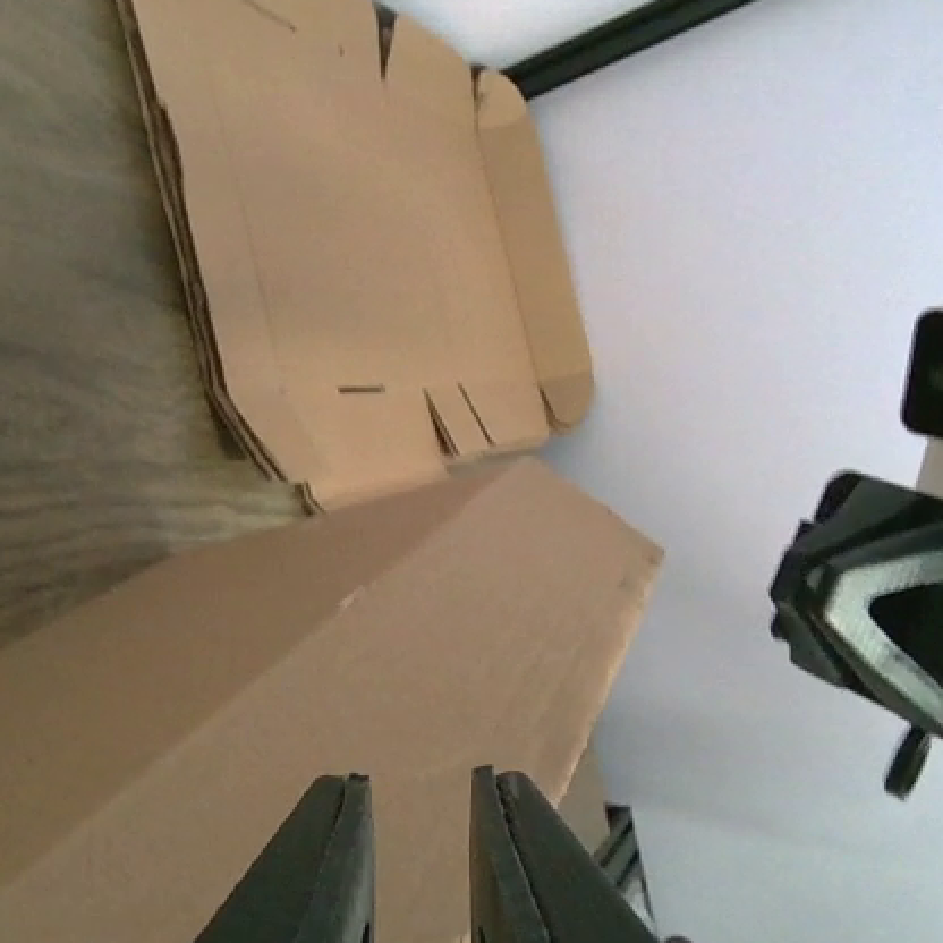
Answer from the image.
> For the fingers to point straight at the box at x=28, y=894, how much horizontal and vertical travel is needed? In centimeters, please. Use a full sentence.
The planar move that aligns the end effector with the box at x=28, y=894 is 5.5 cm left and 3.1 cm down.
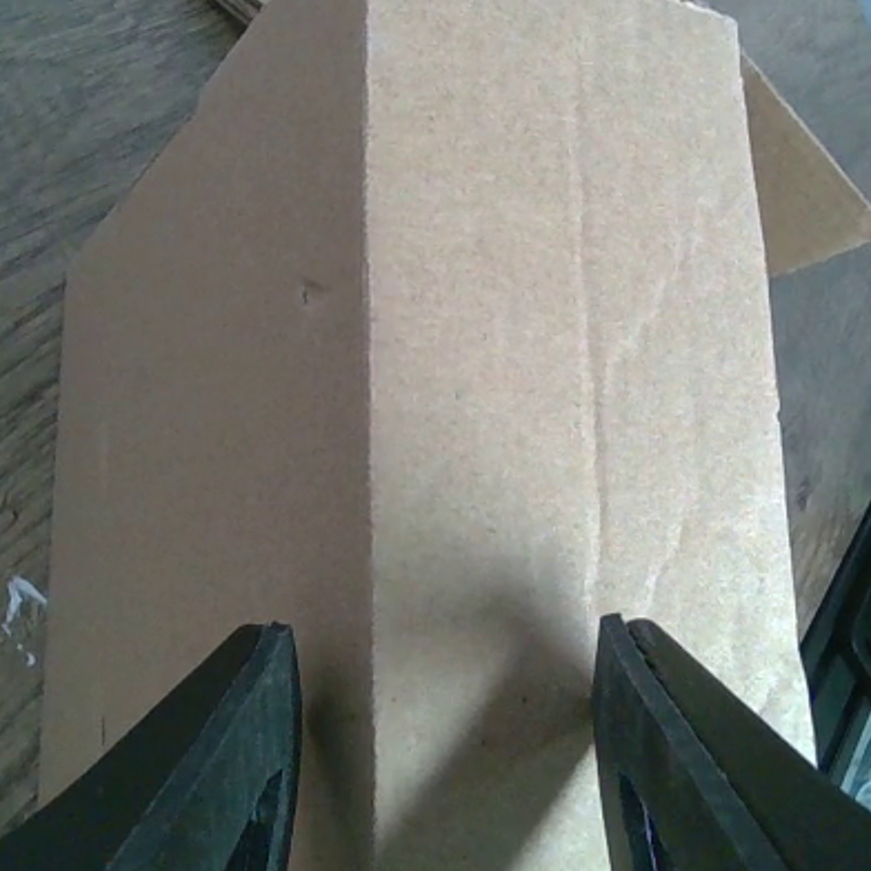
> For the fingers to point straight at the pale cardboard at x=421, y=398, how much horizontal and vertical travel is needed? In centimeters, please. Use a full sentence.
The planar move that aligns the end effector with the pale cardboard at x=421, y=398 is 0.3 cm left and 2.8 cm up.
